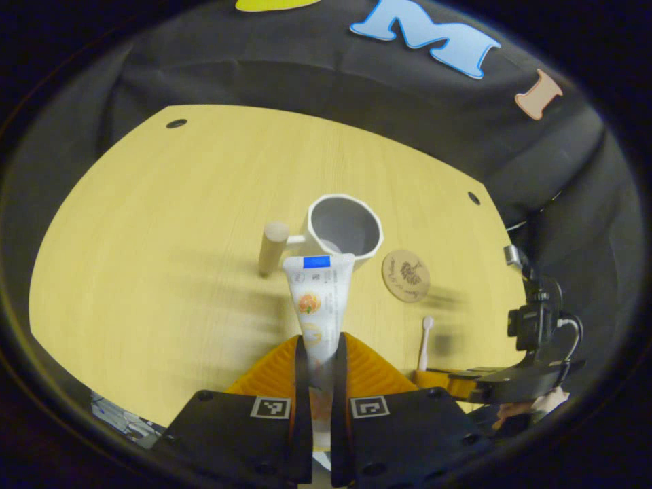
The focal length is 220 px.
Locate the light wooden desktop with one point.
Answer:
(159, 231)

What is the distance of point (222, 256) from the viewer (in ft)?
0.81

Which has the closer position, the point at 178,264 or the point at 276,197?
the point at 178,264

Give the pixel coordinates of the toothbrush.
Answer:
[425, 339]

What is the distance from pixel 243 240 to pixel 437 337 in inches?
12.68

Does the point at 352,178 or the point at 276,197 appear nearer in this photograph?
the point at 276,197

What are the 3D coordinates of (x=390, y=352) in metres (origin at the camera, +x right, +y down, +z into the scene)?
(0.086, 0.160, 0.239)

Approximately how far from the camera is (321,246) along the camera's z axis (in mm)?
181

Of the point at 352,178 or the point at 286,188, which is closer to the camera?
the point at 286,188

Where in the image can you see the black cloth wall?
[308,75]

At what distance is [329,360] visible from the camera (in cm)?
11.5

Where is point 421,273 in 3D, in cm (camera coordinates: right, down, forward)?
(15.1, 5.1, 31.3)

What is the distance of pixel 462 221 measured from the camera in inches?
17.25

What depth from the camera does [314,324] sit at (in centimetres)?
11.6

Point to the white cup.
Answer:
(343, 227)

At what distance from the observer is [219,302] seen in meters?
0.22

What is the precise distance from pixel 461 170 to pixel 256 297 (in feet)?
2.54

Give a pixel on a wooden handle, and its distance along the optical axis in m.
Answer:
(272,249), 0.183 m

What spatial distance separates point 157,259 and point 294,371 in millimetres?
242

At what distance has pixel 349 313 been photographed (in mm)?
255

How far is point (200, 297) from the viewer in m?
0.21

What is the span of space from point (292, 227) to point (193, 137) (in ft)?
1.20

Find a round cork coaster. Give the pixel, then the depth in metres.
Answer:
[406, 275], 0.302 metres
